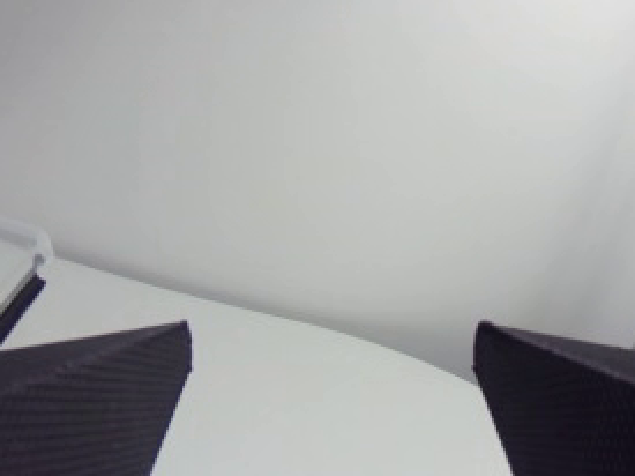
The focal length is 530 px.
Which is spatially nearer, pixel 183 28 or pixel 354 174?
pixel 183 28

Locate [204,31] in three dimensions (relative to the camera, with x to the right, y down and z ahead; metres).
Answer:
(-0.146, -0.260, 0.619)

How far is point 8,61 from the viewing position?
0.615 m

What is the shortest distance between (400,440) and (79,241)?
1.712 ft

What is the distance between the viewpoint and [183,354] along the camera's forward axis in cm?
10.2

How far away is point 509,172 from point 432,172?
114 millimetres

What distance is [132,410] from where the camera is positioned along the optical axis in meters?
0.081

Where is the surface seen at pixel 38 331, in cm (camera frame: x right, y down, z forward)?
(-33.2, 11.6, 55.6)

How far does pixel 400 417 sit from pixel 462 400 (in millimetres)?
115

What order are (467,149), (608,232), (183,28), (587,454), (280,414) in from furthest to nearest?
1. (608,232)
2. (467,149)
3. (183,28)
4. (280,414)
5. (587,454)

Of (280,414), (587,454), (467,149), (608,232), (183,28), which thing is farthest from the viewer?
(608,232)

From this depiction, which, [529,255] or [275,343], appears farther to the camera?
[529,255]

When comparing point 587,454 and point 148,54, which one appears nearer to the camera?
point 587,454

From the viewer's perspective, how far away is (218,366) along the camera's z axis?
61.7 cm

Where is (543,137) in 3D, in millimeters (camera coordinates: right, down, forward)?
(322, -140, 691)

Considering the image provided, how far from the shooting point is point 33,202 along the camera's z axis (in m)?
0.697

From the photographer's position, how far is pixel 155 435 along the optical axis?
0.297ft

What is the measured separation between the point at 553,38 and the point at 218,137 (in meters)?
0.479

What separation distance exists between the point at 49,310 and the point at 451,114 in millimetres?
584

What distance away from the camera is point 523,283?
2.563ft

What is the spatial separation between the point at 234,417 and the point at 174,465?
103 mm

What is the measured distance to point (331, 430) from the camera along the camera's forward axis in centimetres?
56.8

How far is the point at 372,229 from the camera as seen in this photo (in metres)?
0.734
